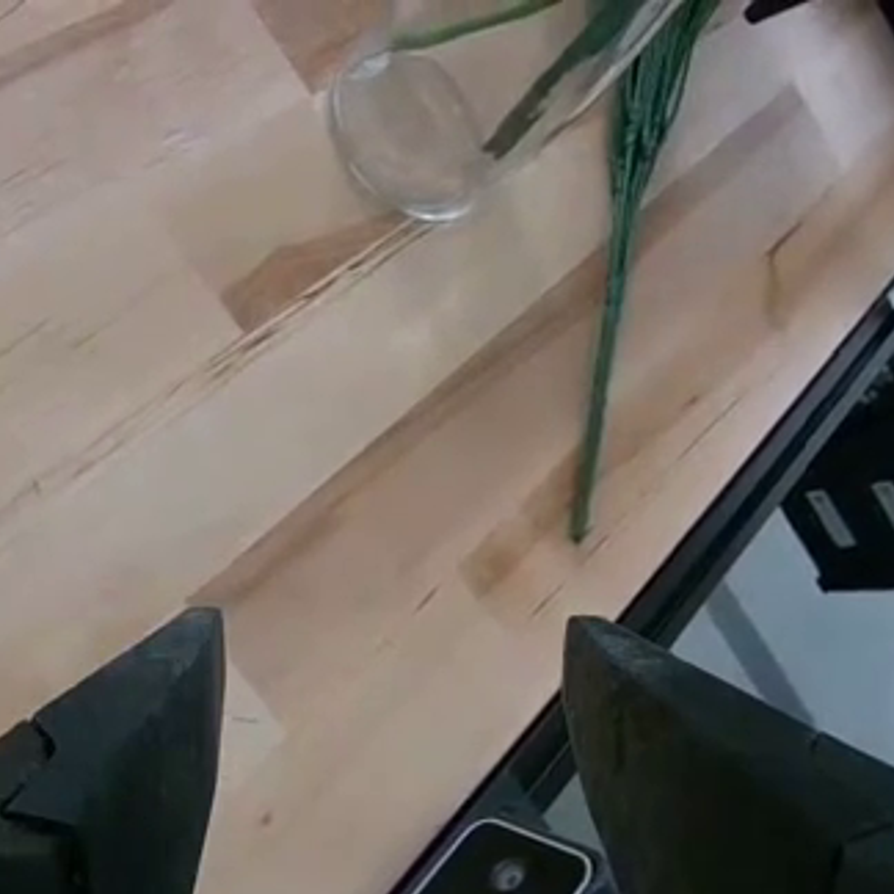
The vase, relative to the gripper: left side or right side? right
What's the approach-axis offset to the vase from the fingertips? 215 mm
